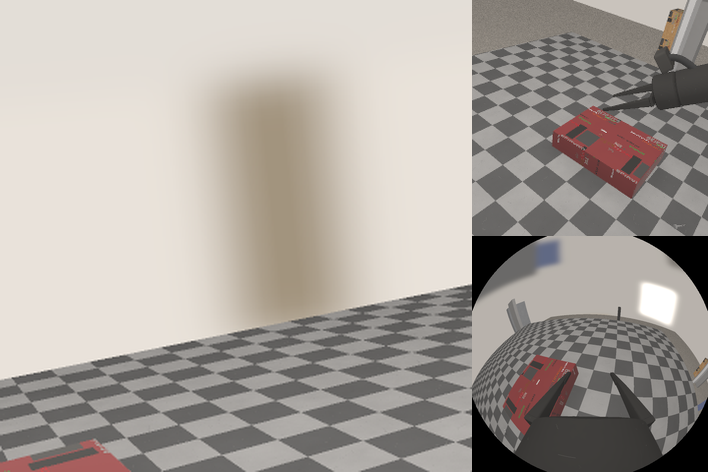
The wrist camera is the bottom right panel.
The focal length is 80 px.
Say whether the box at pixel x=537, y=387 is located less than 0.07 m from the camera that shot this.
no
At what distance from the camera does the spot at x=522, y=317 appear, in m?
1.268 m
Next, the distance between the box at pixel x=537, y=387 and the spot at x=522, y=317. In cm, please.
215.4 cm
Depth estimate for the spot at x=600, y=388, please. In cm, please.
15.6 cm
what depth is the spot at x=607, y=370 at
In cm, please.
19.0 cm
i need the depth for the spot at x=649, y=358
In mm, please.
205 mm
